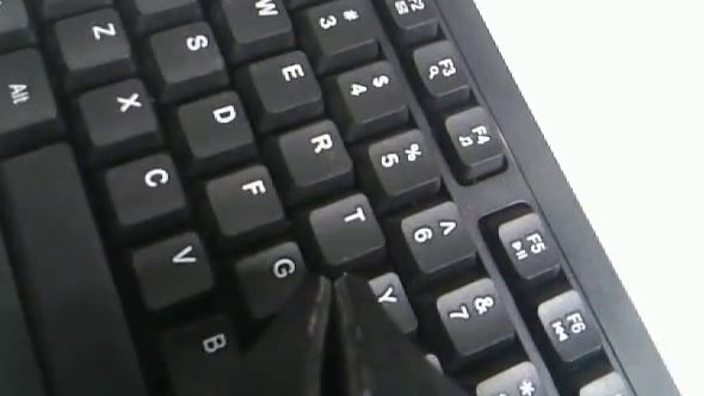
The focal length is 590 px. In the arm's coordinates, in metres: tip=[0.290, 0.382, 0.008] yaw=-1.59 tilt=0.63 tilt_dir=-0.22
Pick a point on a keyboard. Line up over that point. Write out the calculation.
Keyboard: at (198, 113)
Spot straight below the gripper: (329, 349)
Error right in the image ≈ -0.031 m
Error up in the image ≈ 0.051 m
Image right, in the arm's axes = (cos(yaw), sin(yaw)) = (cos(-1.59), sin(-1.59)) = (-0.019, -1.000)
Image up, in the arm's axes = (-sin(yaw), cos(yaw)) = (1.000, -0.019)
Move = error right × image right + error up × image up = -0.031 × (-0.019, -1.000) + 0.051 × (1.000, -0.019) = (0.052, 0.030) m
New position = tip + move = (0.290, 0.382) + (0.052, 0.030) = (0.342, 0.412) m
Distance to move = √(0.052² + 0.030²) = 0.060 m
Lined up before moving (within 0.02 m)? 0.060 ≥ 0.02, so no
